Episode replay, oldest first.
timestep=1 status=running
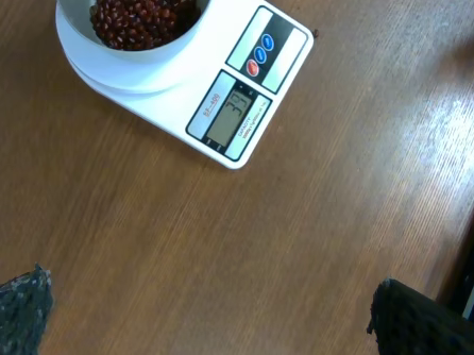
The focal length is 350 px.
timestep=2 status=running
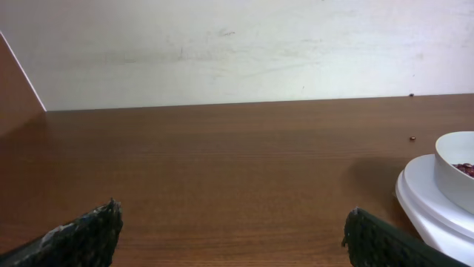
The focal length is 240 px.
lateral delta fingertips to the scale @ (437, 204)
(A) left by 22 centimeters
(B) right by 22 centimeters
B
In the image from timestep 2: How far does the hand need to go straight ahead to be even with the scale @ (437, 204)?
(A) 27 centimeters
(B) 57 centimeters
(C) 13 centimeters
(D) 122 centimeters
C
